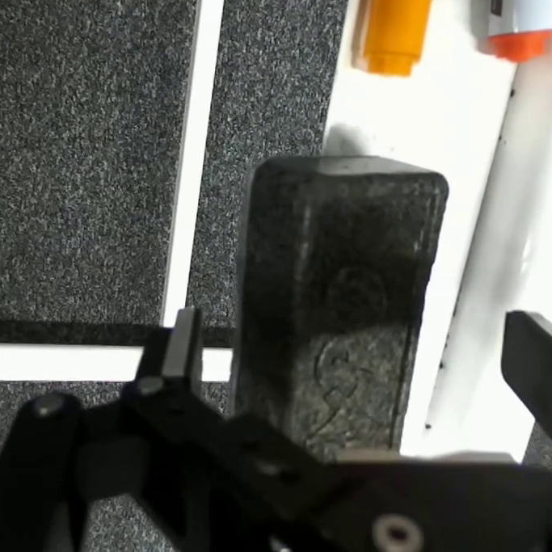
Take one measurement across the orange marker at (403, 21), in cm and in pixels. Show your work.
Physical size ≈ 1.8 cm
Endpoints: (366, 18), (427, 24)
Size in pixels = √((427 - 366)² + (24 - 18)²) = 61 px
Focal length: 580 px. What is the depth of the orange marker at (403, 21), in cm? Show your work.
Depth = focal length × physical size / size in pixels = 580 × 1.8 / 61 = 17.1 cm
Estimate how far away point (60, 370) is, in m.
0.87
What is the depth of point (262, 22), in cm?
84.0
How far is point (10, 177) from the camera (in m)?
0.83
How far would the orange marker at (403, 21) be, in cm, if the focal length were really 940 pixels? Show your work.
Depth = focal length × physical size / size in pixels = 940 × 1.8 / 61 = 27.7 cm
